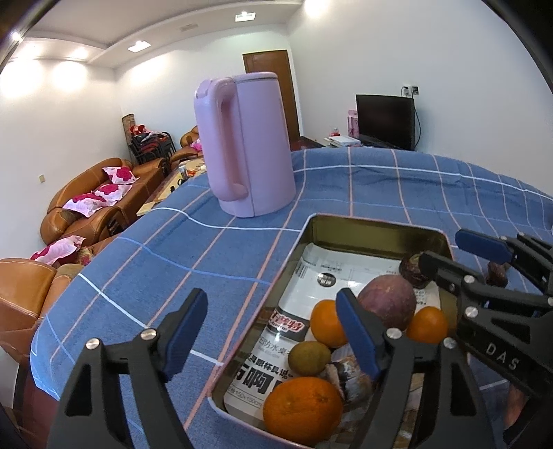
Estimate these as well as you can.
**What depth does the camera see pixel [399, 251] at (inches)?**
7.8 inches

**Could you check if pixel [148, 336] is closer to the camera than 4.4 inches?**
yes

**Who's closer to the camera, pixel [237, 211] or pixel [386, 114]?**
pixel [237, 211]

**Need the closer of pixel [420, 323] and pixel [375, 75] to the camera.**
pixel [420, 323]

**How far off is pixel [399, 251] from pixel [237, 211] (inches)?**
9.3 inches

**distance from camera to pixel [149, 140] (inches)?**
118.4 inches

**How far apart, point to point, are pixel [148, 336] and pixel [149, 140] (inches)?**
157.6 inches

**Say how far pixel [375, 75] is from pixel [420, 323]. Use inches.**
87.6 inches

